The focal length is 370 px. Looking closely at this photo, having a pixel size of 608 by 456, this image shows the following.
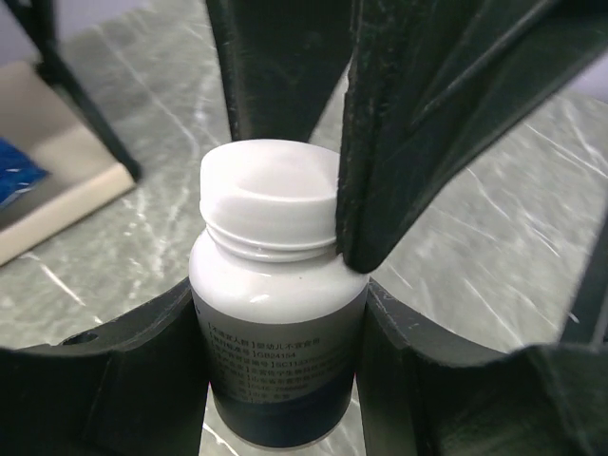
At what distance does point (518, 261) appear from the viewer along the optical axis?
349mm

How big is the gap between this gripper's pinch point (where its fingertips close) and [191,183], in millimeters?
271

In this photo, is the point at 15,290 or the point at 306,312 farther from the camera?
the point at 15,290

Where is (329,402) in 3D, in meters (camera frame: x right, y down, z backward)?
(0.008, 0.051, -0.109)

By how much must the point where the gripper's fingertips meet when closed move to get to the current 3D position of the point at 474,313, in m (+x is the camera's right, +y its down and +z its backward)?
(0.154, 0.054, -0.170)

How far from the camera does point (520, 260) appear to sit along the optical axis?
0.350 meters

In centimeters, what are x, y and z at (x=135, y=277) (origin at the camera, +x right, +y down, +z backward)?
(-14.7, 4.2, -32.6)

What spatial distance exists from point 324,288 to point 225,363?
0.119 ft

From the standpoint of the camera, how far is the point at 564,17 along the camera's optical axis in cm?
6.8

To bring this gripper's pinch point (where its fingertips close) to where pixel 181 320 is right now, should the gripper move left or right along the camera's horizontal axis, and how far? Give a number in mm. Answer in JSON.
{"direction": "left", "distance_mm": 26}

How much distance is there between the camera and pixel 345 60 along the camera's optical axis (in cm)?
10.9

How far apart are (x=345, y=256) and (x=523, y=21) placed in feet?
0.186

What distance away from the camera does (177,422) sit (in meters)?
0.094

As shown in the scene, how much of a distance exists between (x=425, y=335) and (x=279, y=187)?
0.045 metres

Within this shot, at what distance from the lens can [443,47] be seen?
63 mm

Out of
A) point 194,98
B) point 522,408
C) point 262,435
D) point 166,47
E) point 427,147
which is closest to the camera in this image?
point 522,408

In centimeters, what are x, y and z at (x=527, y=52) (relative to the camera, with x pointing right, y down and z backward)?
(4.3, -3.4, -7.0)

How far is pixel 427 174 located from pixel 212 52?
526 millimetres

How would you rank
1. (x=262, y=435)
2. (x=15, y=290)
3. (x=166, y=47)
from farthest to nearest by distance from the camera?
(x=166, y=47) → (x=15, y=290) → (x=262, y=435)

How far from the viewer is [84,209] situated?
0.350m

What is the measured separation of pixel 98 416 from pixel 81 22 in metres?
0.654

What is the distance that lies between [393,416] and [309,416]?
0.122 feet

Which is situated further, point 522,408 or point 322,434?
point 322,434

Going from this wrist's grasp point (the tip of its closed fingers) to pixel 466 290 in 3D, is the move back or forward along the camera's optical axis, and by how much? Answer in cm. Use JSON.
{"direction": "forward", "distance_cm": 18.2}

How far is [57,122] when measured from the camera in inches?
15.56

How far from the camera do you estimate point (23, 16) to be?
319mm
